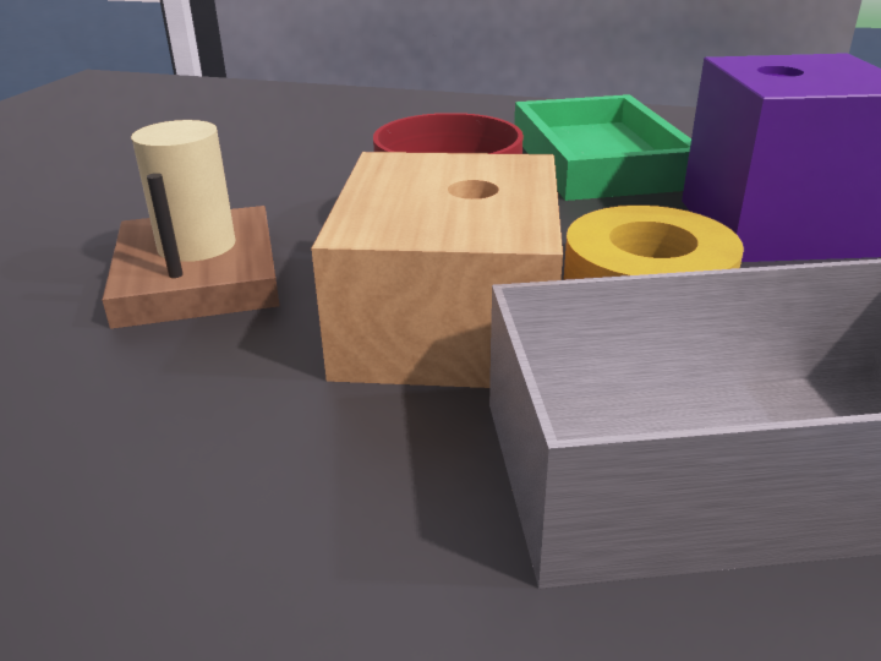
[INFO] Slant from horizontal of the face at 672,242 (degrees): 90
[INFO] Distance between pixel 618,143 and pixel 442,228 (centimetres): 22.4
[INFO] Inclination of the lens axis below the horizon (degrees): 32
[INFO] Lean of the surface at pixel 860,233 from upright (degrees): 0
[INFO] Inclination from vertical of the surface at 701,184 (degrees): 0
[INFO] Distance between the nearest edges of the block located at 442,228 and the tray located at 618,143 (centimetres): 7.2
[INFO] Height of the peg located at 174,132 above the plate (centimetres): 4.5
